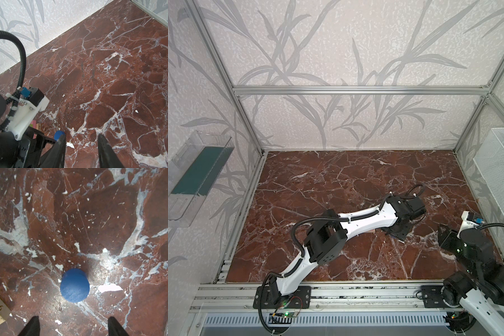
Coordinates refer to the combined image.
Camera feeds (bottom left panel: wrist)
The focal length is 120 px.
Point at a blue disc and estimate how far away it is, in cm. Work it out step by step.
Position in the image: (74, 285)
Endpoints: (60, 290), (88, 280)
Apparent size = sqrt((88 - 60)^2 + (290 - 280)^2) = 30 px
Real size ≈ 2.9 cm
Distance = focal length * real size / apparent size = 120 * 2.9 / 30 = 11.6 cm
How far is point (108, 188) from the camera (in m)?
0.112
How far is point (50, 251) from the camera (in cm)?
12.6
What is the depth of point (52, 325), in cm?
15.0
